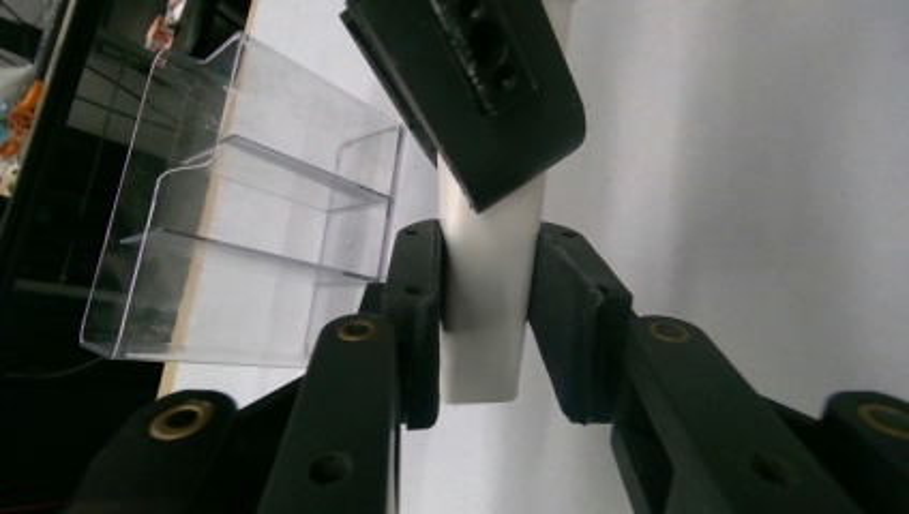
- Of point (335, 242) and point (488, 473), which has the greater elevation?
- point (335, 242)
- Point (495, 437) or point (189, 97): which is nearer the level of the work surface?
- point (495, 437)
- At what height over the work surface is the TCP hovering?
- 5.7 cm
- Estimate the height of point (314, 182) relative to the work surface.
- 4.5 cm
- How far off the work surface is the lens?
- 14.5 cm
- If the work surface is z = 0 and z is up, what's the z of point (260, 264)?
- 6.2 cm
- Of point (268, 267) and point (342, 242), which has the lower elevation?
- point (342, 242)
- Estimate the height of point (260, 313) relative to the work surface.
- 5.7 cm
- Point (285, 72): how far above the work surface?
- 6.7 cm
